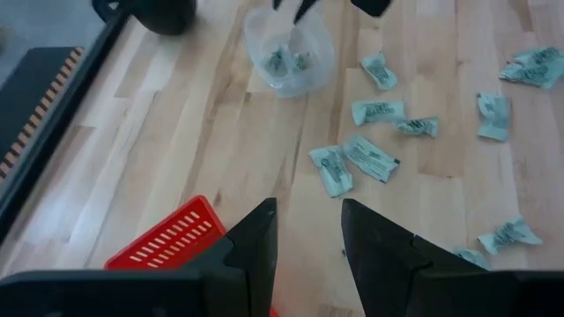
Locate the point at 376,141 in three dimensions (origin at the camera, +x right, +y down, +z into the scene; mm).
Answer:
(105, -23, 324)

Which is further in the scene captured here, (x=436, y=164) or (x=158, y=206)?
(x=158, y=206)

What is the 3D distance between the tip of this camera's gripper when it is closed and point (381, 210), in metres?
0.204

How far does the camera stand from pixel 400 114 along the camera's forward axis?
1.072 feet

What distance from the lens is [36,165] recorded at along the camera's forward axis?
0.395 meters

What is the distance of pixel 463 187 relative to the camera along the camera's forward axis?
0.935 ft

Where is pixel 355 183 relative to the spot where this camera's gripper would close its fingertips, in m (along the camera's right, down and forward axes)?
(0.067, 0.005, 0.199)

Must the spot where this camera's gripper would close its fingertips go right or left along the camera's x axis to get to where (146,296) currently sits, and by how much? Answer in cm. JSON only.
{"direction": "left", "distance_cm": 2.7}

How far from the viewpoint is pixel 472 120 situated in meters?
0.313

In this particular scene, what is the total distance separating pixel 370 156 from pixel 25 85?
7.785 feet

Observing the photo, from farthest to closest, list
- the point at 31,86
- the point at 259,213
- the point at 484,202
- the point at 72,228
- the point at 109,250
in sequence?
1. the point at 31,86
2. the point at 72,228
3. the point at 109,250
4. the point at 484,202
5. the point at 259,213

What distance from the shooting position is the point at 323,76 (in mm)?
378

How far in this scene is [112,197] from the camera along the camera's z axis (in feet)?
1.184

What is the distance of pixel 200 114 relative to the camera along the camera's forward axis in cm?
39.1

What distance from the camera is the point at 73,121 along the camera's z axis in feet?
1.417

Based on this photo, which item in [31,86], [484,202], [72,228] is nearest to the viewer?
[484,202]

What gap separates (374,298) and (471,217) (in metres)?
0.249

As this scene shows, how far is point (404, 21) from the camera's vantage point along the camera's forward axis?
0.392 m

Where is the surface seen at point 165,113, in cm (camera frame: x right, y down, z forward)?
(-16.9, -6.8, 40.5)

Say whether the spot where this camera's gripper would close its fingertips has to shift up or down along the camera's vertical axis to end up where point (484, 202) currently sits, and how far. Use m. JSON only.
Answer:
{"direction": "down", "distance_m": 0.021}

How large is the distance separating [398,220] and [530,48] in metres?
0.269

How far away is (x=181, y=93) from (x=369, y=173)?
0.939 feet

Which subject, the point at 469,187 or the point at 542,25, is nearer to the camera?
the point at 469,187

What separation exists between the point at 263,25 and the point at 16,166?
1.334 feet

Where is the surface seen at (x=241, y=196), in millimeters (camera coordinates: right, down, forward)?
(-50, 41, 328)

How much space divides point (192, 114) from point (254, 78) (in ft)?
0.325
